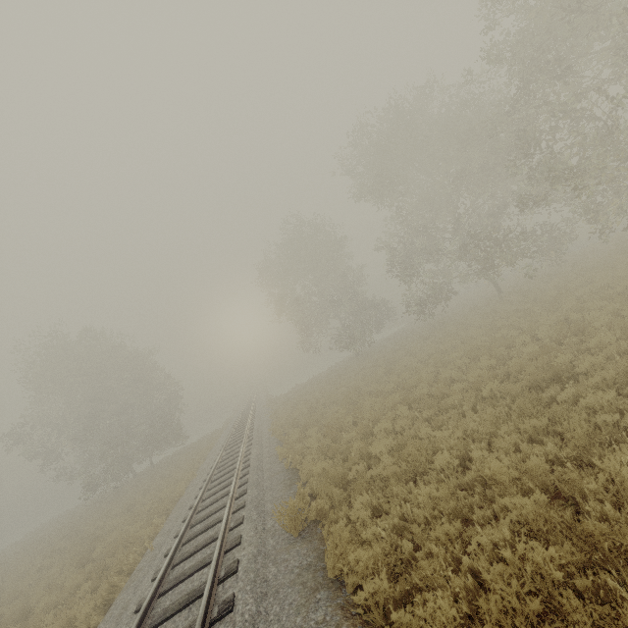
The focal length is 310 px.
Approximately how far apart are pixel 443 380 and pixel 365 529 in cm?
725

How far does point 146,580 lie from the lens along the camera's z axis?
819 cm

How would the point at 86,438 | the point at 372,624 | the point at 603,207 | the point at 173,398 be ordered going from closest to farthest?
the point at 372,624 < the point at 603,207 < the point at 86,438 < the point at 173,398

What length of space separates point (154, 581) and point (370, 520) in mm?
5891

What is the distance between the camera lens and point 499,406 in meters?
8.30

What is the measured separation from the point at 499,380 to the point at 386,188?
18762mm

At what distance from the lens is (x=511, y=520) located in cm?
501

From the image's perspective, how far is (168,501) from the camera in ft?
54.4

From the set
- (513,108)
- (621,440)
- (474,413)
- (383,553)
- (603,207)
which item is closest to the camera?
(383,553)

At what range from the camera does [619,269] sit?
553 inches

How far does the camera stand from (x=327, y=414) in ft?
55.2

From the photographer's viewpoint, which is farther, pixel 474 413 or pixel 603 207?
pixel 603 207

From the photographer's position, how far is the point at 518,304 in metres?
18.7

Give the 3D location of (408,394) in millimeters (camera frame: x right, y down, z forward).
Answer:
(3998, 3418, 13258)

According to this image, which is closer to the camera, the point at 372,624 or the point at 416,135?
the point at 372,624

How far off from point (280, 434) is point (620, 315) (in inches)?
594

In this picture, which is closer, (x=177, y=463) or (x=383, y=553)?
(x=383, y=553)

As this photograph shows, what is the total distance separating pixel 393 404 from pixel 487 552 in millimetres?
8299

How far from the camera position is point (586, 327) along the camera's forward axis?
1052 cm

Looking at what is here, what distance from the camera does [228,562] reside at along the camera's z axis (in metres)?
6.89
